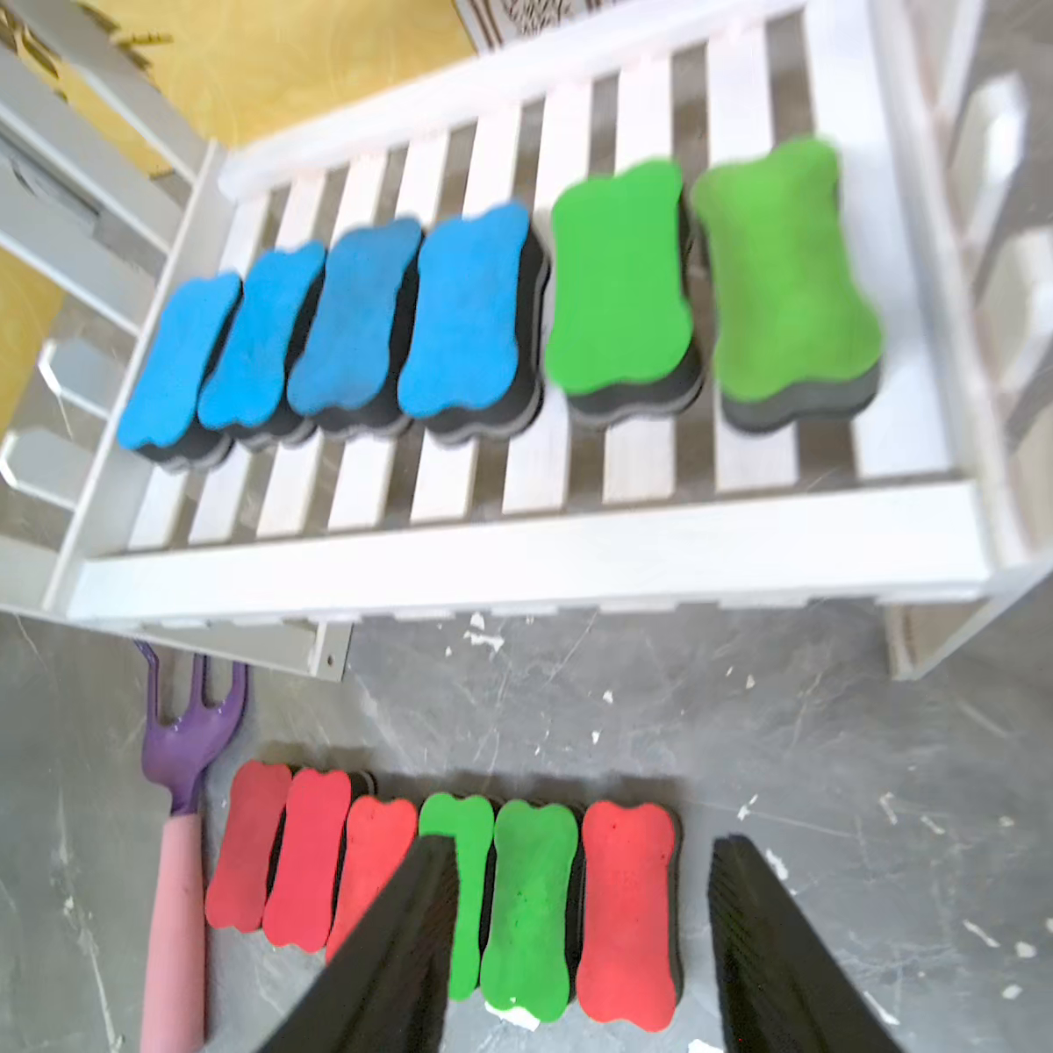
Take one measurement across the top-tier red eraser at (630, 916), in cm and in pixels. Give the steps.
Real span ≈ 3.5 cm
Edge pixels: (584, 914), (673, 918)
Span in pixels = √((673 - 584)² + (918 - 914)²) = 89 px
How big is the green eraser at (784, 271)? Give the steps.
Real span ≈ 7.0 cm
Edge pixels: (766, 156), (808, 416)
Span in pixels = √((808 - 766)² + (416 - 156)²) = 263 px
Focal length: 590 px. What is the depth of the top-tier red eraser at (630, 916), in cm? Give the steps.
Depth = focal length · real span / span in pixels = 590 · 3.5 / 89 = 23.2 cm
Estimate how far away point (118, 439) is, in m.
0.226
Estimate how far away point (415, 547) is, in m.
0.167
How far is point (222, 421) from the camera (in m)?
0.202
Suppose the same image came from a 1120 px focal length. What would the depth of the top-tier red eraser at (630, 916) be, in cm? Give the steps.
Depth = focal length · real span / span in pixels = 1120 · 3.5 / 89 = 44.0 cm
